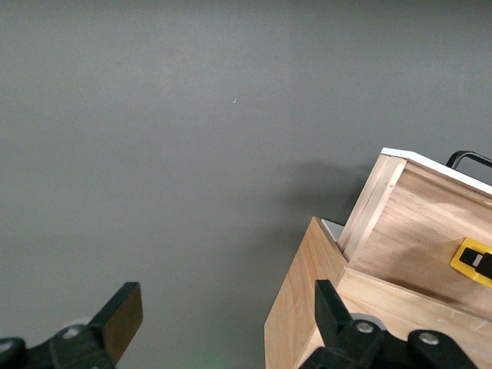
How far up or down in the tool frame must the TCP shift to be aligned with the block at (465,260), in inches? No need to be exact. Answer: It's 2 in down in the gripper's frame.
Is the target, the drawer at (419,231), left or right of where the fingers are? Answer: I'd say right.
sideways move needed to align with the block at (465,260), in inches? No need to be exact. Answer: Estimate: 12 in to the right.
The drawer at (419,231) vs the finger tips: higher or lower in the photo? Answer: In the photo, the drawer at (419,231) appears higher than the finger tips.
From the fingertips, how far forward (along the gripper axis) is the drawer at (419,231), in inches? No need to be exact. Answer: 10 in along the approach axis.
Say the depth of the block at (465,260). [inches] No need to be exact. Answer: The block at (465,260) sits about 16 in away.
